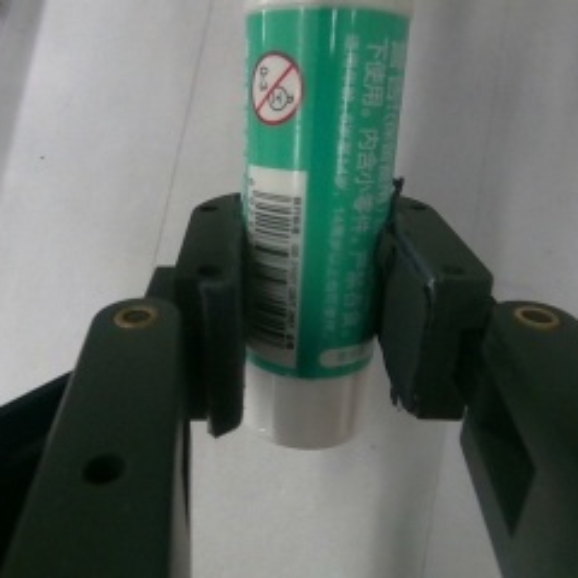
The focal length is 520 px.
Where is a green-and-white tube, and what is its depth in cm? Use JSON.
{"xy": [326, 46], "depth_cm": 7.0}
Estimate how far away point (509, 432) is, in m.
0.064
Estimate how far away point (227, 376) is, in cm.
7.3
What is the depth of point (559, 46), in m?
0.131
